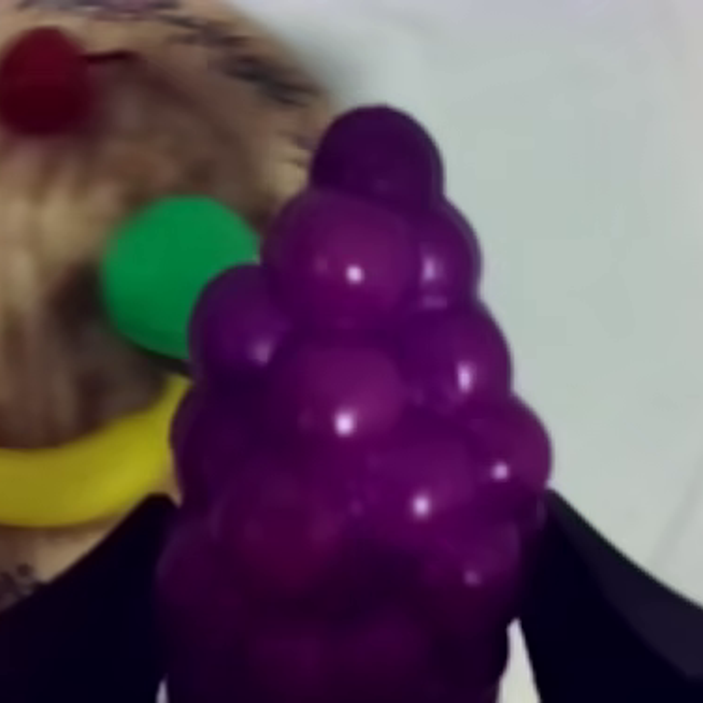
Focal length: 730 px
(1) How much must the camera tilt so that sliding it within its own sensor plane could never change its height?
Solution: about 19 deg
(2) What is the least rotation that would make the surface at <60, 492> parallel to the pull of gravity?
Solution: about 82 deg
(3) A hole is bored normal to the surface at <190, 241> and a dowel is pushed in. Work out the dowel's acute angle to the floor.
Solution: about 67 deg
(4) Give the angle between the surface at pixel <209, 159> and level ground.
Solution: about 4 deg
